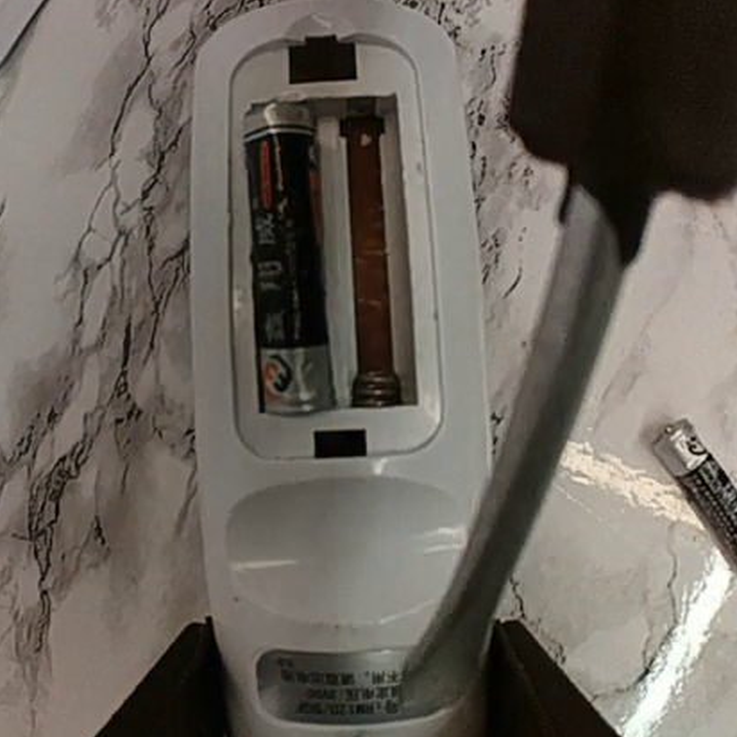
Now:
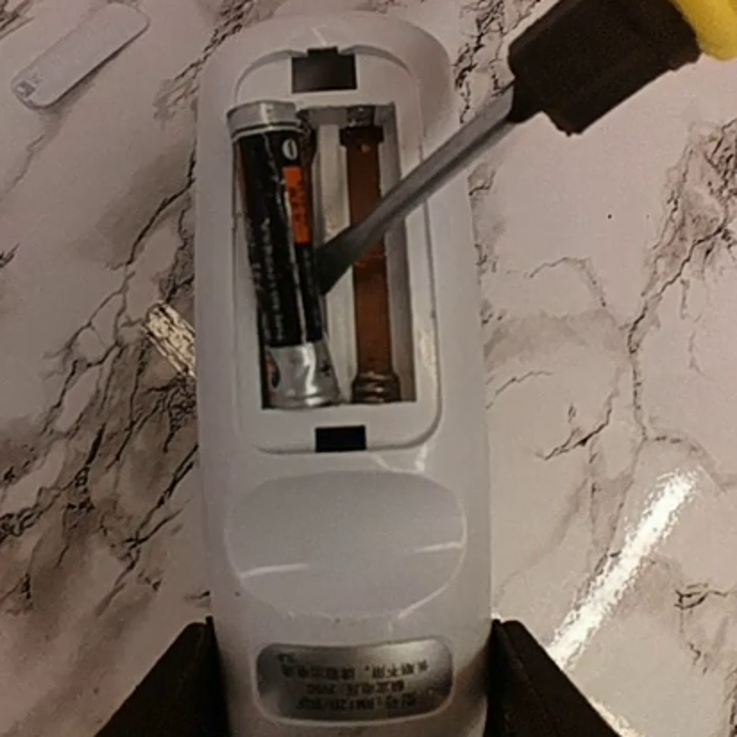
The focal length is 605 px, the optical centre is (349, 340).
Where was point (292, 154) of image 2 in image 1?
moved
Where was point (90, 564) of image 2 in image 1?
[155, 478]
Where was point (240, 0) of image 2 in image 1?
out of view
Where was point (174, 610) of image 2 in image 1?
hidden
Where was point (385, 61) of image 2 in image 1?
moved
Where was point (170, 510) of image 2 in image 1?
hidden
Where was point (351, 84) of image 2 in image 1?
moved
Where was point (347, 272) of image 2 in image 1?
moved
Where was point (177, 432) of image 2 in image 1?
hidden
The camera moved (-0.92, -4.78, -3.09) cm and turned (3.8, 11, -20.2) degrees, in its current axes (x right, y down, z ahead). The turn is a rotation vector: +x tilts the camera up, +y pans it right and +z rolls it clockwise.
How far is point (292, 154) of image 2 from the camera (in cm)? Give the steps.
Match in image 1: it moved, so can't triangulate
Estimated depth ≈ 8.5 cm
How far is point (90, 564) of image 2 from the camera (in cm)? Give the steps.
Match in image 1: (155, 478)
Lens distortion: too large to triangulate
Estimated depth ≈ 16.5 cm
